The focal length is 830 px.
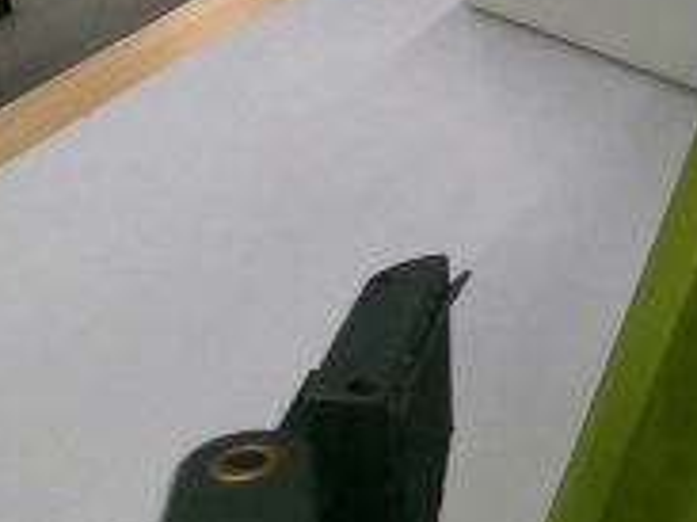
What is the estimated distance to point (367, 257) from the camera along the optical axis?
0.321 metres

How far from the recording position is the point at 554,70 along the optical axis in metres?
0.367

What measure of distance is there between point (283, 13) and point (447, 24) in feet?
0.329

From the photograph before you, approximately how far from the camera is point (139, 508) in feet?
0.907

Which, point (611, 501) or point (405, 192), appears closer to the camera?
point (611, 501)

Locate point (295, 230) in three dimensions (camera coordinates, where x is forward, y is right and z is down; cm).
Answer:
(34.4, -1.9, -1.2)

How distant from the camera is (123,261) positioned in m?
0.363

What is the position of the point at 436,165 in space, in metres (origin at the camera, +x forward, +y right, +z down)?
(0.346, 0.038, -0.040)

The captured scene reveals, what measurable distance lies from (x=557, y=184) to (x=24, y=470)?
0.213 m

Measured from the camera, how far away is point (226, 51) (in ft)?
1.496

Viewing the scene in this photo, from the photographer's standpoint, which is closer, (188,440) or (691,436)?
(691,436)

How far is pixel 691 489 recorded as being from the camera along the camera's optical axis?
14.4 cm

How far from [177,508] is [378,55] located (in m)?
0.368

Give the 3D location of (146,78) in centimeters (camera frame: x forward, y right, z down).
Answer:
(45.8, -10.0, -9.4)

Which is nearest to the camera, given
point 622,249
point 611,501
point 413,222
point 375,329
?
point 375,329

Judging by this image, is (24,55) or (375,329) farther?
(24,55)

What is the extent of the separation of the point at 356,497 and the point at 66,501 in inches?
9.28

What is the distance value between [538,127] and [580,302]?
0.098 meters

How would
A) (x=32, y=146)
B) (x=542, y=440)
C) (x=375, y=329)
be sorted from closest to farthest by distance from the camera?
(x=375, y=329) → (x=542, y=440) → (x=32, y=146)

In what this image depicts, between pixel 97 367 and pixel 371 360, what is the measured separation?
0.262m

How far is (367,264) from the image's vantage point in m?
0.319

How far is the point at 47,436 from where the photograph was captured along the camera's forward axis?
31.0 centimetres

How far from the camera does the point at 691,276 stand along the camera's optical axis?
0.129 m
